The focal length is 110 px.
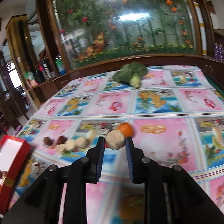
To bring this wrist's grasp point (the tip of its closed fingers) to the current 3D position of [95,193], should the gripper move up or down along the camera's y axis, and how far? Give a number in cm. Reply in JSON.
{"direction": "down", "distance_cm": 8.6}

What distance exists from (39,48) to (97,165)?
547.4 centimetres

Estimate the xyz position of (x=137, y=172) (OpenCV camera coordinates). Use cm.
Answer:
(1.9, 4.5, 6.8)

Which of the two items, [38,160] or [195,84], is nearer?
[38,160]

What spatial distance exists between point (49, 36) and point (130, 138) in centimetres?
185.1

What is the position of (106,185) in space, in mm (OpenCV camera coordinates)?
(-9, 113, 136)

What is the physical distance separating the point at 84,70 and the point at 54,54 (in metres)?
0.618

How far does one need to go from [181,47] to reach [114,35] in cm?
81.7

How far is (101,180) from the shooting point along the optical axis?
0.145 meters

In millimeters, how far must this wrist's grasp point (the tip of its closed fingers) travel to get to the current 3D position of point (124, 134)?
60

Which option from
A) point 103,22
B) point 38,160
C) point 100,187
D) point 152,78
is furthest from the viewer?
point 103,22

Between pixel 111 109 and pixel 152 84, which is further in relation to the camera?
pixel 152 84

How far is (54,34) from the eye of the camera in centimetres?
103.5

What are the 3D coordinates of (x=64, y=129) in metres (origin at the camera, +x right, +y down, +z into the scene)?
(-0.136, 0.048, 0.278)

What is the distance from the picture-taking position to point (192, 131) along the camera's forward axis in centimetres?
16.7

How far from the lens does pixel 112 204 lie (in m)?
0.107

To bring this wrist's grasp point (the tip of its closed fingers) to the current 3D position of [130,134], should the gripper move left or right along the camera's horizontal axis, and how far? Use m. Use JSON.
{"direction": "right", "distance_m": 0.030}

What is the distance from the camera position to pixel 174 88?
1.020 feet

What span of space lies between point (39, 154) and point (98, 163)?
24.0 cm

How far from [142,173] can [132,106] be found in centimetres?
22.7

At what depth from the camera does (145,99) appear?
296mm

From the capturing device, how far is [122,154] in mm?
178

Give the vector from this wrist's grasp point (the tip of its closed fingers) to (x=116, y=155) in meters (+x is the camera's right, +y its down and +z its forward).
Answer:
(0.003, 0.040, 0.050)

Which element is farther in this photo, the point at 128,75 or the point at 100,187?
the point at 128,75

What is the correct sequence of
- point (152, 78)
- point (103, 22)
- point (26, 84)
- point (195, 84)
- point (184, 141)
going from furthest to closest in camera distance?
point (26, 84)
point (103, 22)
point (152, 78)
point (195, 84)
point (184, 141)

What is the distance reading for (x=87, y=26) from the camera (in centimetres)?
97.2

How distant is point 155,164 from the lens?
0.226 feet
